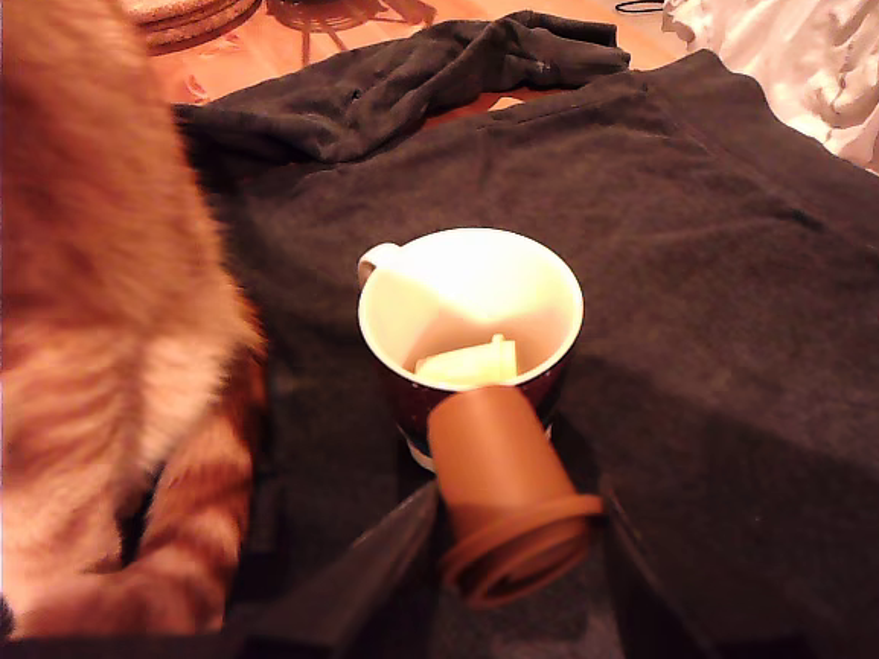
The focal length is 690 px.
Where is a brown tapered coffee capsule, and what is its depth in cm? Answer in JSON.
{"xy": [506, 487], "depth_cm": 11.8}
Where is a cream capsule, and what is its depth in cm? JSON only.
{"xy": [471, 361], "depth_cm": 27.1}
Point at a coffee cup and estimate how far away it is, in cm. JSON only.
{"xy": [399, 303], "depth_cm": 26.9}
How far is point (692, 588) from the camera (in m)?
0.085
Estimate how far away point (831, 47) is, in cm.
58.0
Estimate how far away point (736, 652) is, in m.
0.068
